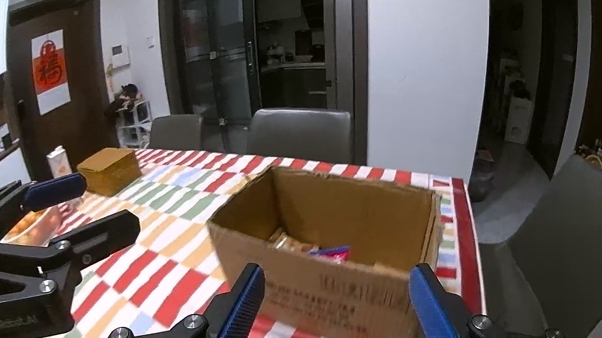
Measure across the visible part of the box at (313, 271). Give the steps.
True size: about 19.5 cm
Endpoints: (299, 328), (339, 176)
Size in the image = sqrt((339 - 299)^2 + (328 - 176)^2) = 157 px
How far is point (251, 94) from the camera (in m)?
1.639
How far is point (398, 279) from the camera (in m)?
0.199
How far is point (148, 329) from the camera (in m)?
0.288
